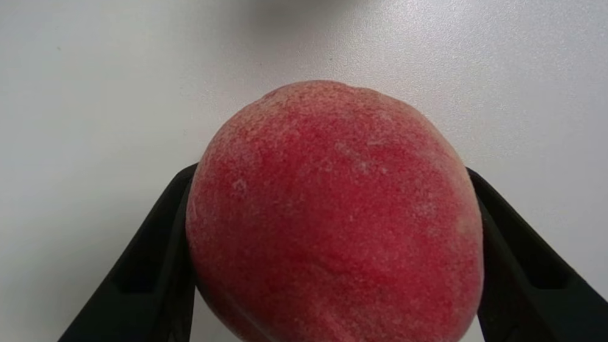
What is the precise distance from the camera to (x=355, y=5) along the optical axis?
0.452 ft

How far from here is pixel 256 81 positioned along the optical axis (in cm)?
13.7

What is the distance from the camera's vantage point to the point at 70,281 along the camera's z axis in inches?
5.47

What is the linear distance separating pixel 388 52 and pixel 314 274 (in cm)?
9.8

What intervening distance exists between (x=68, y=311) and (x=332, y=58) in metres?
0.133

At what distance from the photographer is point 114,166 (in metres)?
0.136

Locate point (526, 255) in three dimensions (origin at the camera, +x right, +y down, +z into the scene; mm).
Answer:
(49, 19, 87)

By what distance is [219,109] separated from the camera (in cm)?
13.7

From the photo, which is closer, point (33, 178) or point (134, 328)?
point (134, 328)

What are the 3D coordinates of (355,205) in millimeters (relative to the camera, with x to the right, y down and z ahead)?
(9, 6, 71)

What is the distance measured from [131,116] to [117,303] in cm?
8.2

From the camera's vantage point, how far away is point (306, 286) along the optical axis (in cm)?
6.9

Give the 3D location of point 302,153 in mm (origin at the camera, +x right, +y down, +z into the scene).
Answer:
(0, -3, 73)

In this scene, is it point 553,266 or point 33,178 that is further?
point 33,178

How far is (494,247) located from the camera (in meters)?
0.088

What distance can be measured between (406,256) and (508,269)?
0.027 metres

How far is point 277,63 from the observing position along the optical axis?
0.137 m

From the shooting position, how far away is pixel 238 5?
0.135m

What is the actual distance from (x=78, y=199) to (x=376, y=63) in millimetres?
116

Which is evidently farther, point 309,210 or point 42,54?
point 42,54

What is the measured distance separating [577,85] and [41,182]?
0.646 feet
